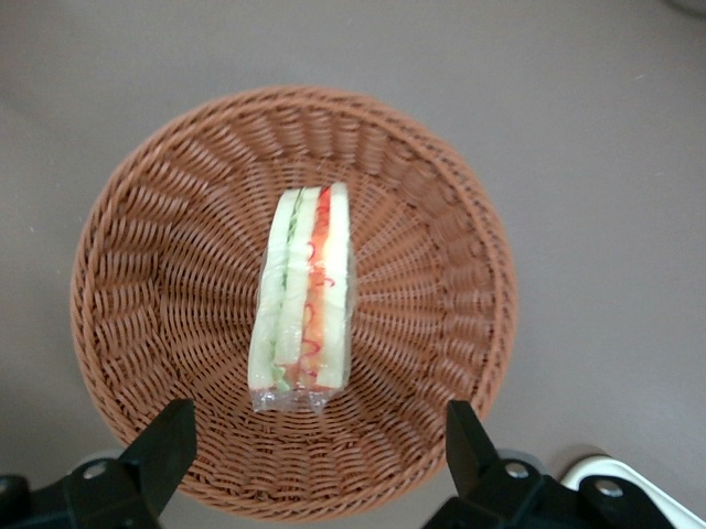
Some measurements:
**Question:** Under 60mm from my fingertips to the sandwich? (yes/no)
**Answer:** No.

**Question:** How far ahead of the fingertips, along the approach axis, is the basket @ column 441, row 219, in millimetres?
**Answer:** 157mm.

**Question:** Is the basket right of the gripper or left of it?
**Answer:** Right.

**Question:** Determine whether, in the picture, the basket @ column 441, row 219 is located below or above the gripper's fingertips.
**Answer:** Above.

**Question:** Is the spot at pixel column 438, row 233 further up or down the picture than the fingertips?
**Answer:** Up.

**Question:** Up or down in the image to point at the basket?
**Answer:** Up.

